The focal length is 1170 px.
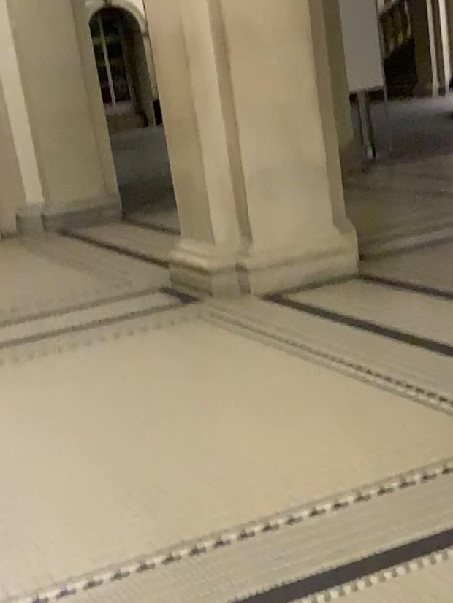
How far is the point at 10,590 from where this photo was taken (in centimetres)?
327

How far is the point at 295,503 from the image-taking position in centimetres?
359

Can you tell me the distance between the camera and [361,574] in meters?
3.03

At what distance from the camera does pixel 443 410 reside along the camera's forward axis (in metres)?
4.25

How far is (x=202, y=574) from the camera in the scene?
317 cm

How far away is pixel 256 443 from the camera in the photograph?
419cm
